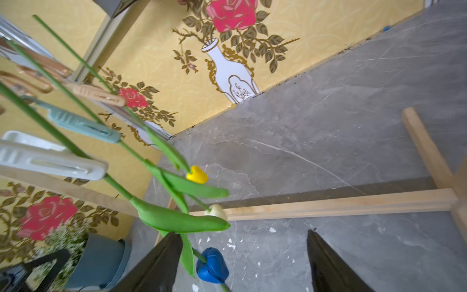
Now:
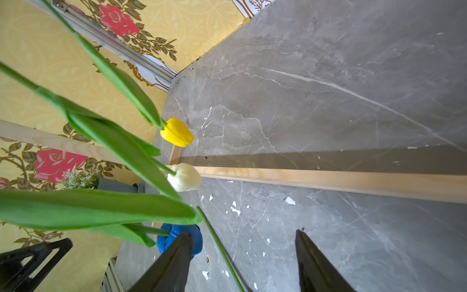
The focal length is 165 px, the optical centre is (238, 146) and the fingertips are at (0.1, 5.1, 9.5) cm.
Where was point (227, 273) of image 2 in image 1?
out of view
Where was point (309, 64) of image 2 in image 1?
[277, 139]
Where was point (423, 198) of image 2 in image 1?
[341, 214]
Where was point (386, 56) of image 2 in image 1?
[317, 139]
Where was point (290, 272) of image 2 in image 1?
[276, 283]
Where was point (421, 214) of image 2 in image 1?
[342, 224]
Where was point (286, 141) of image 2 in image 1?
[266, 188]
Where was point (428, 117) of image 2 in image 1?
[338, 172]
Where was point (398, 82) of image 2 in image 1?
[324, 153]
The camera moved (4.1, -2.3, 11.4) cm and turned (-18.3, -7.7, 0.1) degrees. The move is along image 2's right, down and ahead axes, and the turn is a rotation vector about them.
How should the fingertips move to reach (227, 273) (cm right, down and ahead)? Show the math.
Match in image 1: out of view, so can't triangulate
Estimated depth ~ 25.0 cm
Right of the camera ~ -1.7 cm
Down from the camera ~ 17.9 cm
Offset = (right, down, depth) - fingertips = (-1.7, 17.9, 25.0) - (0.1, 5.1, 9.5) = (-1.8, 12.8, 15.5) cm
Would the fingertips close on that exact spot? no
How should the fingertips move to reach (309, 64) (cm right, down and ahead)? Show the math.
Match in image 1: (277, 139)
Lens distortion: small, but non-square pixels can throw off triangulation
Estimated depth ~ 26.5 cm
Right of the camera ~ 11.3 cm
Down from the camera ~ -12.4 cm
Offset = (right, down, depth) - fingertips = (11.3, -12.4, 26.5) - (0.1, 5.1, 9.5) = (11.2, -17.5, 17.0) cm
Would the fingertips close on that exact spot? no
